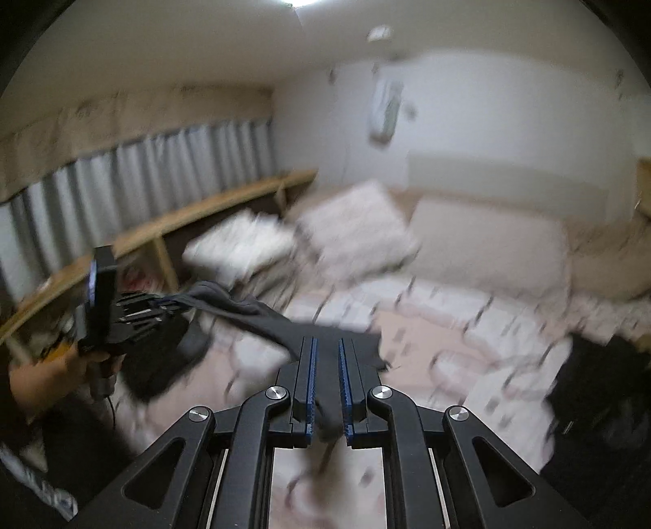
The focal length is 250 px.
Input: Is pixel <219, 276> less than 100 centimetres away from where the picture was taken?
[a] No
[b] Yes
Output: b
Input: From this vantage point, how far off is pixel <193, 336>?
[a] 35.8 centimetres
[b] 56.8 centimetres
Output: b
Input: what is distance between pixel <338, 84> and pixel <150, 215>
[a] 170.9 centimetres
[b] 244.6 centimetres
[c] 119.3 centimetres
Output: c
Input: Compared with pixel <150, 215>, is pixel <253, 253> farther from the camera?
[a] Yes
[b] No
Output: b
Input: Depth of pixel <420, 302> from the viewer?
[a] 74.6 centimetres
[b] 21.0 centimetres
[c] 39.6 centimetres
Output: a
